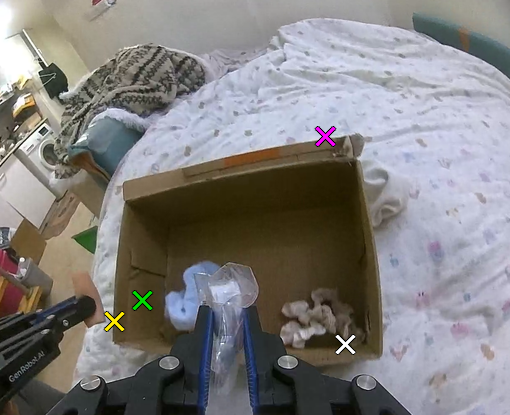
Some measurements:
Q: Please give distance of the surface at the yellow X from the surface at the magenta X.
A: 513 mm
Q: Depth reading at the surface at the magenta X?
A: 528 mm
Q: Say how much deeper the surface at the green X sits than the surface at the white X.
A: 60 mm
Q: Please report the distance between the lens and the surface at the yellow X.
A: 237 mm
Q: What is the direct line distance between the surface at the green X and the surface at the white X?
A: 255 mm
